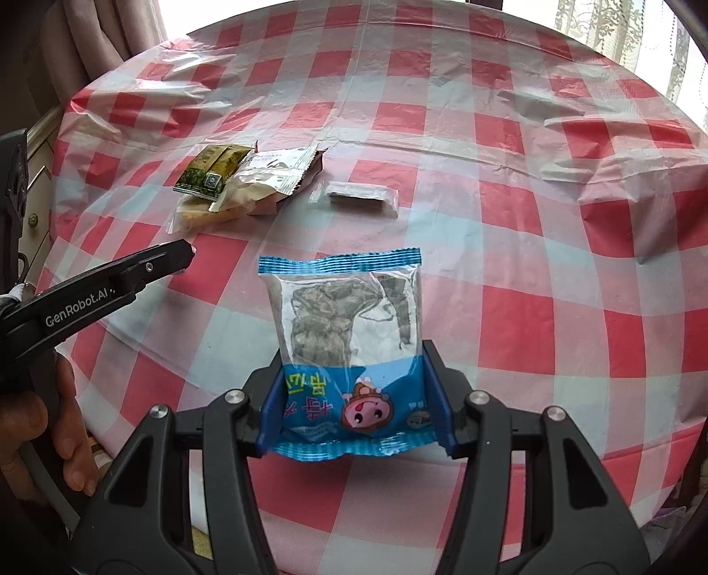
Q1. Could you estimate how far the spot at pixel (510, 400) is from the camera? Answer in centimetres.
A1. 12.6 centimetres.

Q2. Tell me the distance between the spot at pixel (247, 433) and the spot at pixel (460, 442). Answer in centimetres.
A2. 6.2 centimetres.

Q3. what's the real distance the spot at pixel (547, 419) to the spot at pixel (510, 400)
Answer in centimetres.
A3. 7.5 centimetres.

